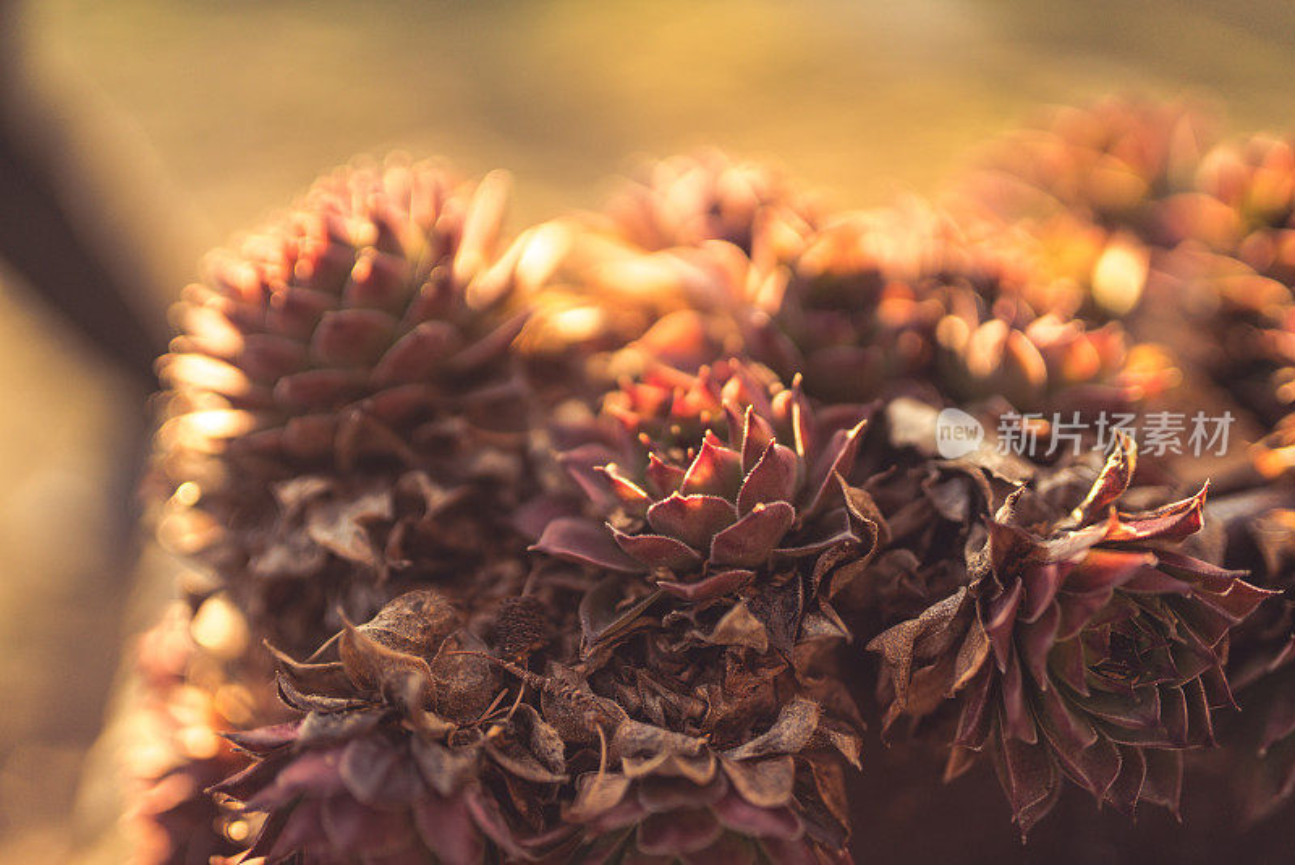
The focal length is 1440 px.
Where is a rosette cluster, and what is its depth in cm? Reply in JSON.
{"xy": [1078, 648], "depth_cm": 18.2}
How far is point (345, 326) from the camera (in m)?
0.21
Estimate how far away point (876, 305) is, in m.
0.23
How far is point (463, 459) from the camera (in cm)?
22.5
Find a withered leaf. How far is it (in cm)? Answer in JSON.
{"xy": [782, 732], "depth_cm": 18.5}
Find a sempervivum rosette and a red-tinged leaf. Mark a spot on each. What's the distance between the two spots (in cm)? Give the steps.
Sempervivum rosette: pixel (347, 392), depth ≈ 22.1 cm
Red-tinged leaf: pixel (585, 545), depth ≈ 19.6 cm
Offset in the image plane ≈ 4.3 cm
Depth offset = 22.1 - 19.6 = 2.5 cm
Straight-line distance = sqrt(offset in the image plane^2 + depth offset^2) = sqrt(4.3^2 + 2.5^2) = 5.0 cm
